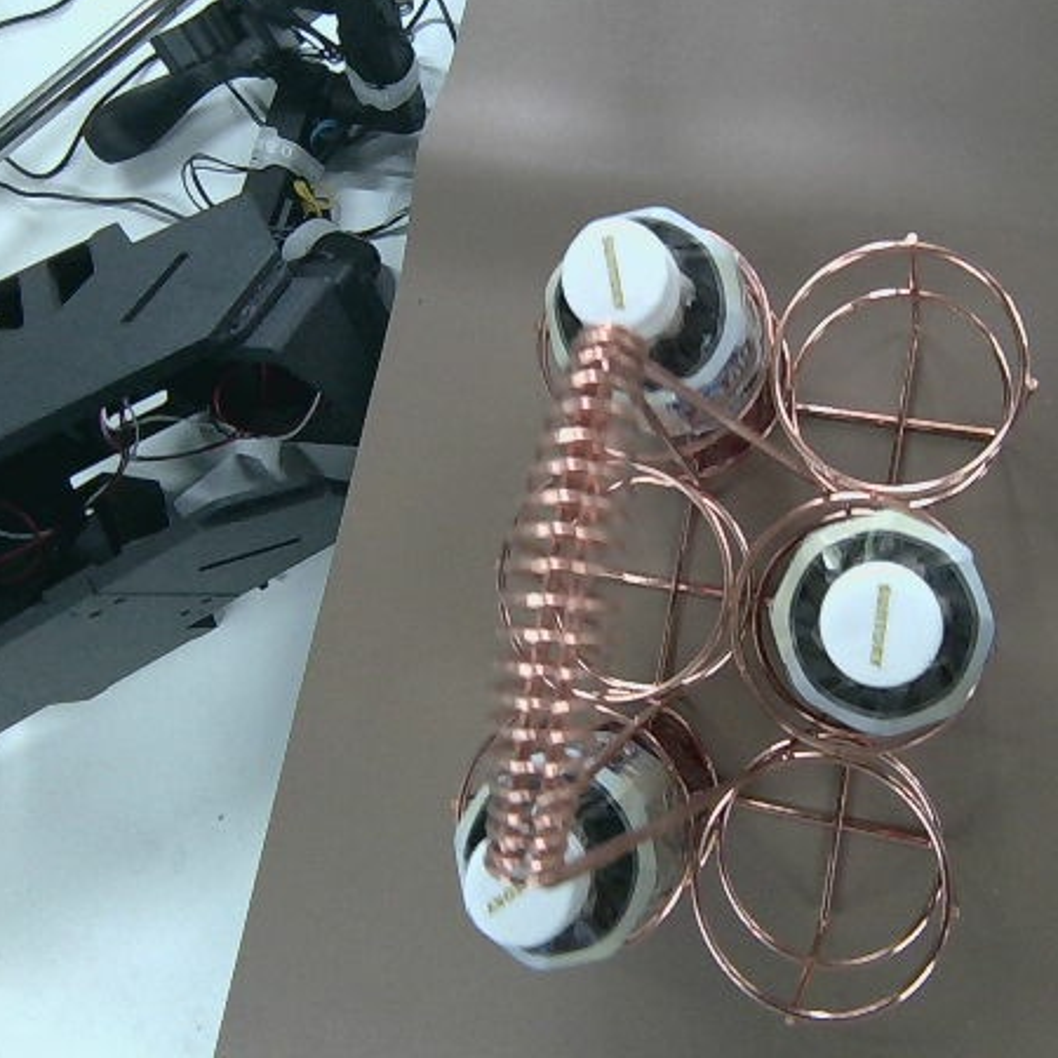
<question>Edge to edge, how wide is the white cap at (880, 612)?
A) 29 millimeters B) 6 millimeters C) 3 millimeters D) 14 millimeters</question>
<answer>A</answer>
